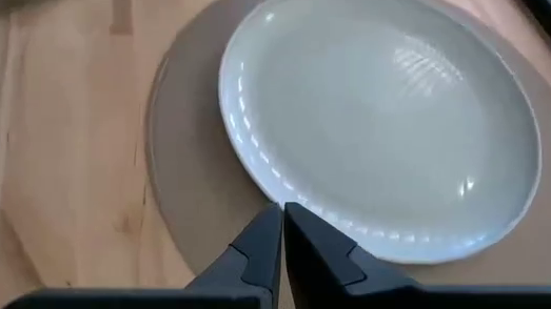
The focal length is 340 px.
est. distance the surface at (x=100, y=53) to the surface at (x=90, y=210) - 0.14 m
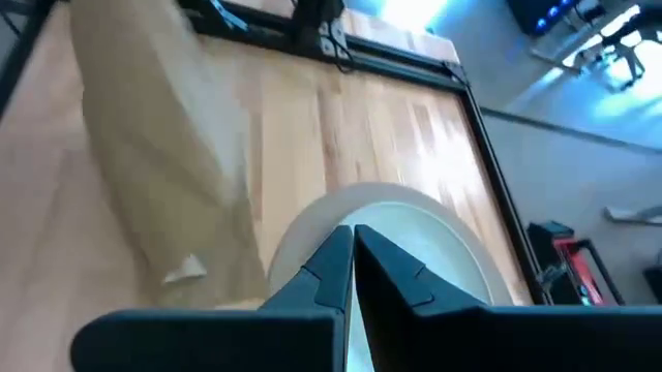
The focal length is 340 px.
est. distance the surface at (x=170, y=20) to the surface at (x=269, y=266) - 0.27 m
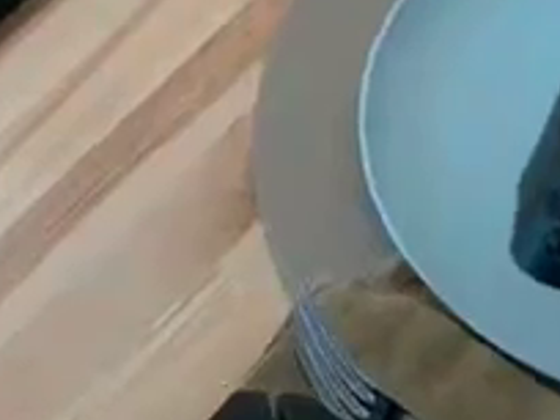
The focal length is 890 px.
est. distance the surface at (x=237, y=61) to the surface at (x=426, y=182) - 0.12 m
